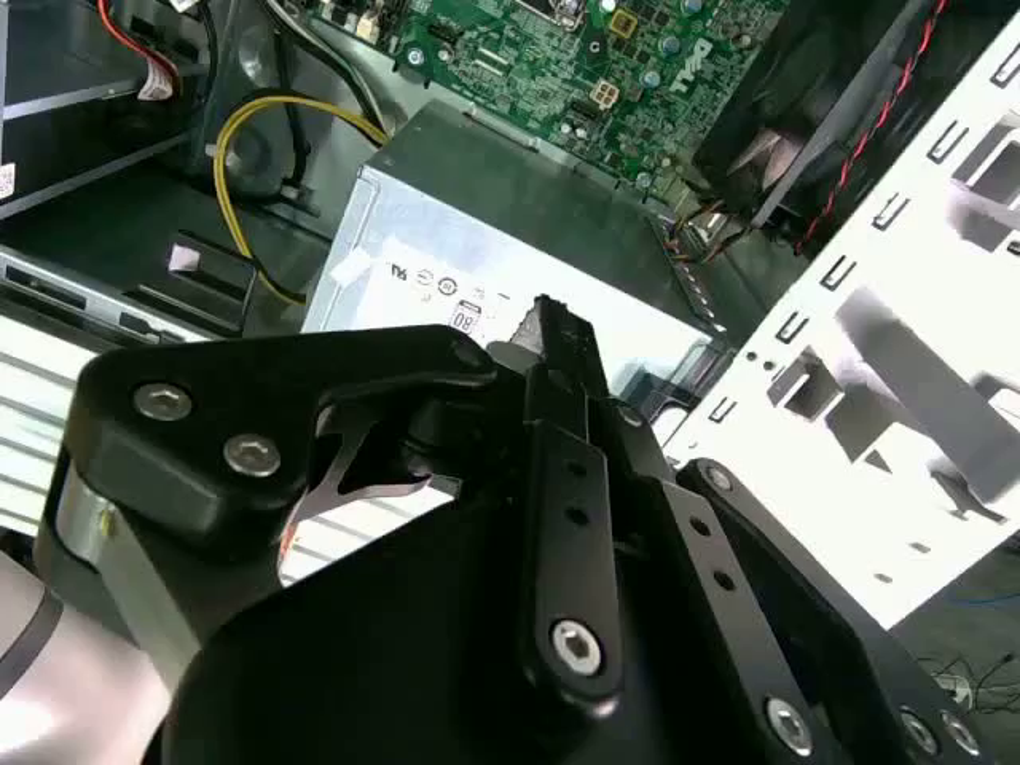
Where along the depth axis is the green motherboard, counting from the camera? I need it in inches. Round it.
12

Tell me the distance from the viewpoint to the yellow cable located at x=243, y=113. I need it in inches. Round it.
11

